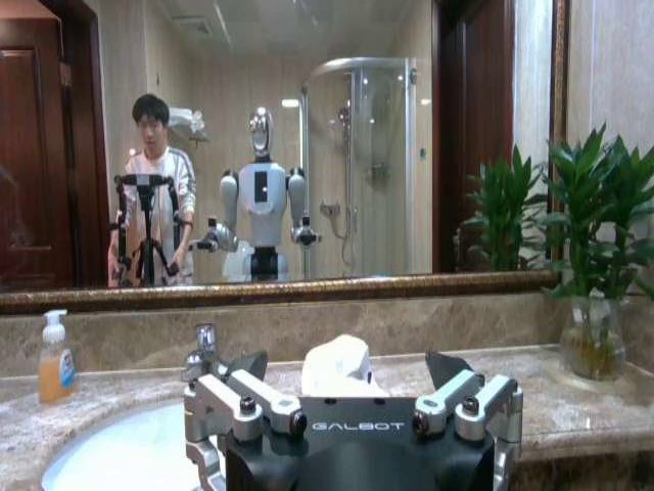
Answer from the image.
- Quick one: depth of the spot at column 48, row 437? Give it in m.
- about 0.646 m
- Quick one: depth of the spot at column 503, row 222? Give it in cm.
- about 111.4 cm
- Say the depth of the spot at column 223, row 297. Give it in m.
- about 0.902 m
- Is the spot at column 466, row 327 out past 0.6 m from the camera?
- yes
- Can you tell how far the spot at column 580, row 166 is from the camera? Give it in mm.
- about 810 mm
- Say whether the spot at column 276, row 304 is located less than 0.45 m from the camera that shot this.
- no
